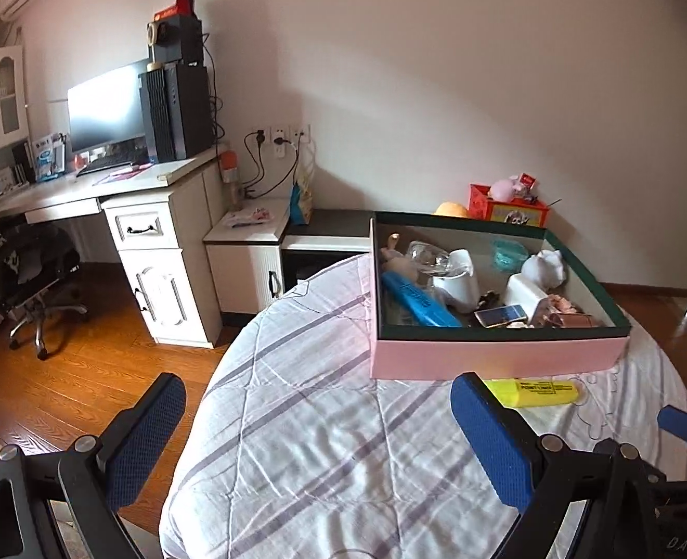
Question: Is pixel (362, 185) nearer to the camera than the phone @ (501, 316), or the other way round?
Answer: phone @ (501, 316)

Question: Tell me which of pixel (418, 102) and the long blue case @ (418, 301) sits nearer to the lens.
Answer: long blue case @ (418, 301)

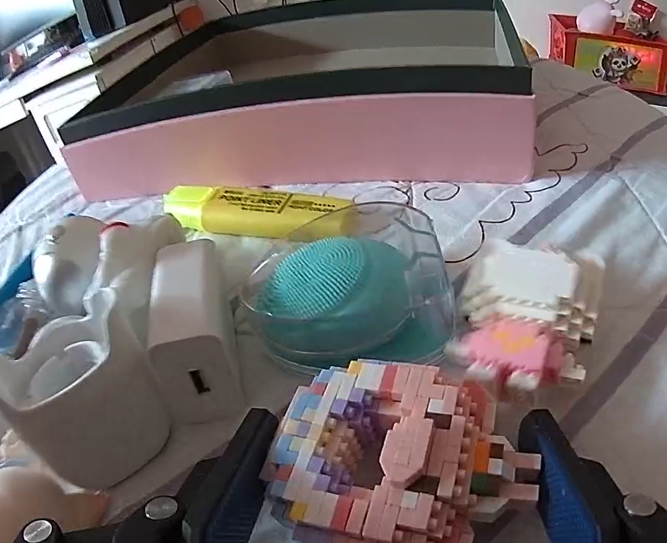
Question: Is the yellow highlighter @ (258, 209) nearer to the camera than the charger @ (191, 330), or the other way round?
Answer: charger

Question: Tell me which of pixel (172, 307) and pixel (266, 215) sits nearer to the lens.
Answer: pixel (172, 307)

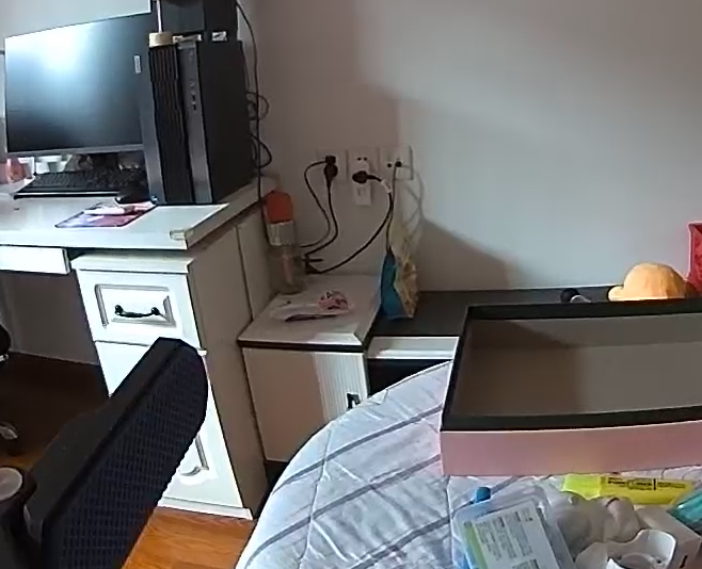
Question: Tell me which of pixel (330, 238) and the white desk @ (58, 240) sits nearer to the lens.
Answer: white desk @ (58, 240)

